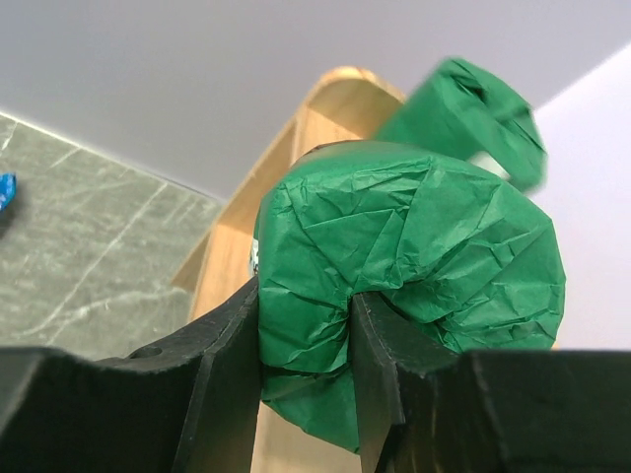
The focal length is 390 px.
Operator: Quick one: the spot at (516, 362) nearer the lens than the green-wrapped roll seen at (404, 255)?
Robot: Yes.
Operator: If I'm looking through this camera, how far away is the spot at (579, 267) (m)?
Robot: 0.405
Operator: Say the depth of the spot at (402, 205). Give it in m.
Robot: 0.110
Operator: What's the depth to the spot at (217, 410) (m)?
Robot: 0.067
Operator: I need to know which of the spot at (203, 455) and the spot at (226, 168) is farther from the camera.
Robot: spot at (226, 168)
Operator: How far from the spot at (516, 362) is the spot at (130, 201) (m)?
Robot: 0.723
